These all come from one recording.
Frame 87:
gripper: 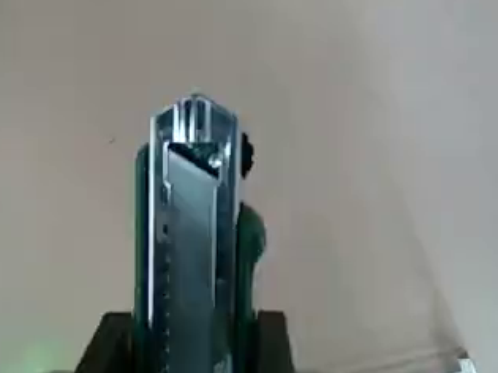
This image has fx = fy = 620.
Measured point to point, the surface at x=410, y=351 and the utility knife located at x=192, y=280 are 64.0 cm apart.
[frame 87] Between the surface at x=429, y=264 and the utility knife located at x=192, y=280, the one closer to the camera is the utility knife located at x=192, y=280.
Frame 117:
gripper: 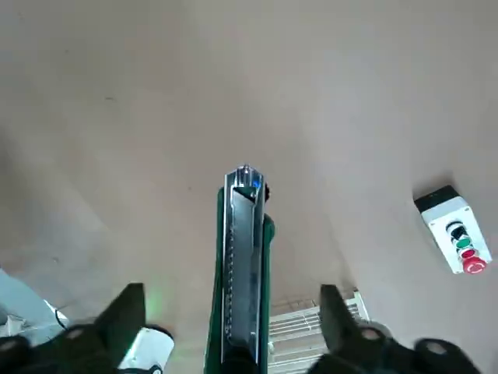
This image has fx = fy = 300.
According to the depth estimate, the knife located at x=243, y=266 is 16.9 cm from the camera.
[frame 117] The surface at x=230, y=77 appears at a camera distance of 46.1 cm.
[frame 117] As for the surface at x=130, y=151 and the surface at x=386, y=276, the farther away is the surface at x=386, y=276.
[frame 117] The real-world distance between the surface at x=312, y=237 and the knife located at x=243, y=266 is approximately 49.8 cm.
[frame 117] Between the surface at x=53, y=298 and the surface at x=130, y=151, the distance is 54.8 cm.
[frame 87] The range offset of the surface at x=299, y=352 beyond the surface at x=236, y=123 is 59.0 cm.
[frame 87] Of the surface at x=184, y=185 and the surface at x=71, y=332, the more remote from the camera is the surface at x=71, y=332.
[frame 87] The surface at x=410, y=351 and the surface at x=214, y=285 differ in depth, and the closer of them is the surface at x=214, y=285.
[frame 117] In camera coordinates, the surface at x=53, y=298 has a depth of 80.5 cm.
